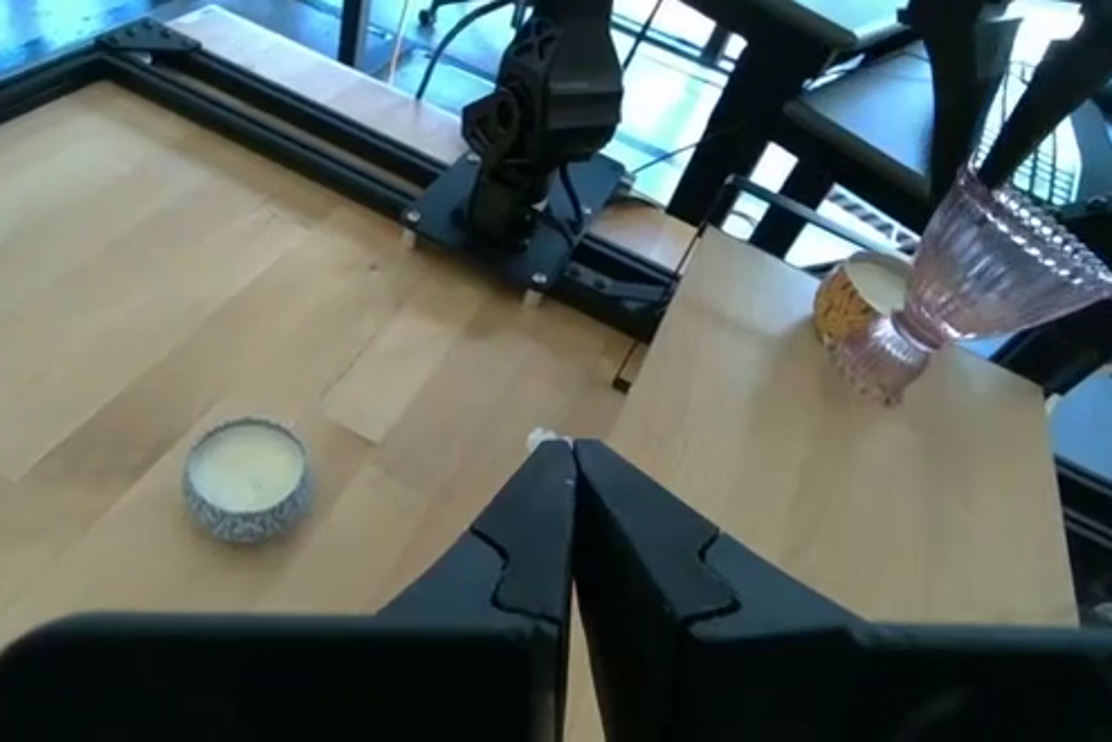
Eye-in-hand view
The estimated width of the blue-patterned cup is 6.1cm.
